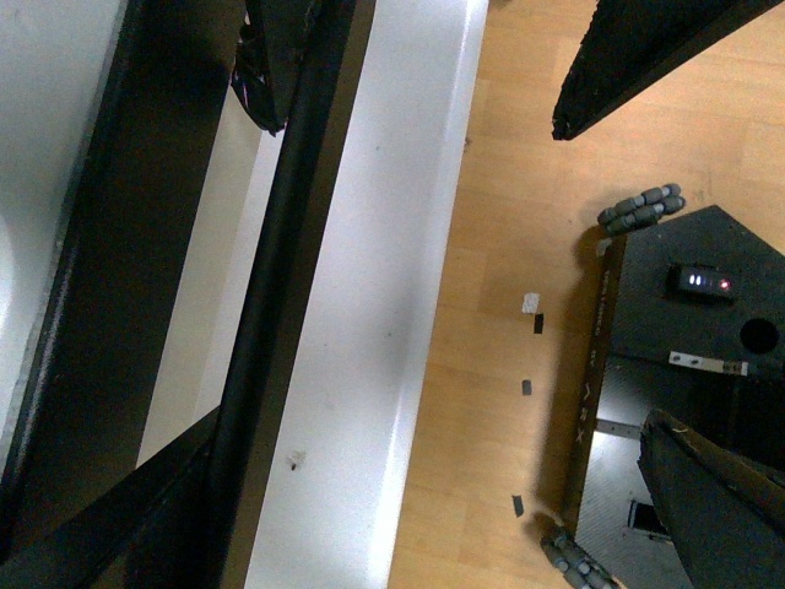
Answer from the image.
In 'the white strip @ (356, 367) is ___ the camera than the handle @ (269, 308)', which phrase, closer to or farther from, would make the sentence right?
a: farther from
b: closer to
a: farther from
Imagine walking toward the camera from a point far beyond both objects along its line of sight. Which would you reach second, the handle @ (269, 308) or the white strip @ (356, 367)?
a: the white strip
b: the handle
b: the handle
